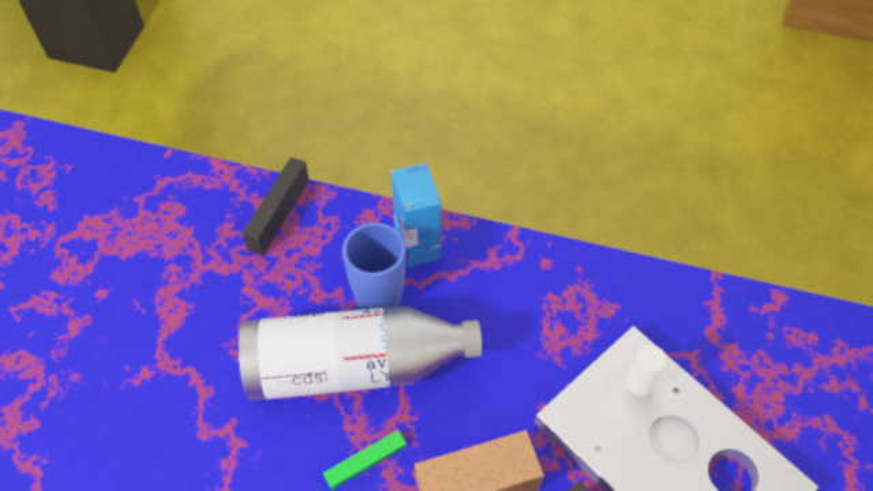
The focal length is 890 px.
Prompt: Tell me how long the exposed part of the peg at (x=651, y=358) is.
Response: About 2 in

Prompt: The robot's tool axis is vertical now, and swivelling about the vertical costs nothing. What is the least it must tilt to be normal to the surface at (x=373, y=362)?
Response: About 45°

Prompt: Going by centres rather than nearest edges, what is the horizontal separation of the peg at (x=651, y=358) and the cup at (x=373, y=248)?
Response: About 9 in

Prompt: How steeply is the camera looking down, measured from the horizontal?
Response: About 58°

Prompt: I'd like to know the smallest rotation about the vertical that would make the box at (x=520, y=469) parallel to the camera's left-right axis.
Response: About 17°

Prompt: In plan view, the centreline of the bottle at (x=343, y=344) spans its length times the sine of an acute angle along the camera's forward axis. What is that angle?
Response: About 6°

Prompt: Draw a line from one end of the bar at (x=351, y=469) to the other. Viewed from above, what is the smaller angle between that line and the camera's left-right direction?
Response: About 31°

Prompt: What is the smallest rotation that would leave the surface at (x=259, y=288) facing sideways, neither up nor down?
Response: About 90°

